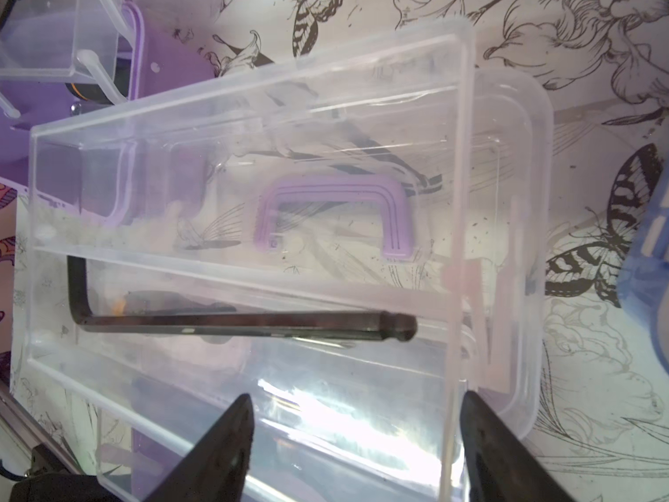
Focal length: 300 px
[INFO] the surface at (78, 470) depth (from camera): 18.2 in
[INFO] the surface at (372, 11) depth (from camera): 8.2 in
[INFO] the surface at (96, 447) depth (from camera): 17.0 in
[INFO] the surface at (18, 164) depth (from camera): 13.5 in
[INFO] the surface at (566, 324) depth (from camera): 6.4 in
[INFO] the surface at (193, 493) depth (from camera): 2.6 in
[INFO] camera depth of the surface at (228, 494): 3.3 in
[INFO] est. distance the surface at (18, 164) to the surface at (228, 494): 16.9 in
